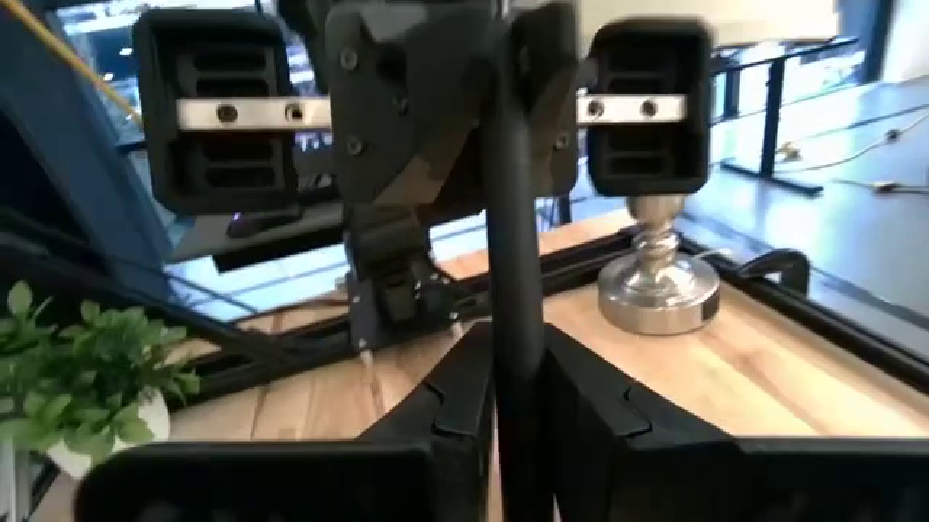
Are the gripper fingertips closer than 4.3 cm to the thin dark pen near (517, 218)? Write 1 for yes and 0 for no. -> 1
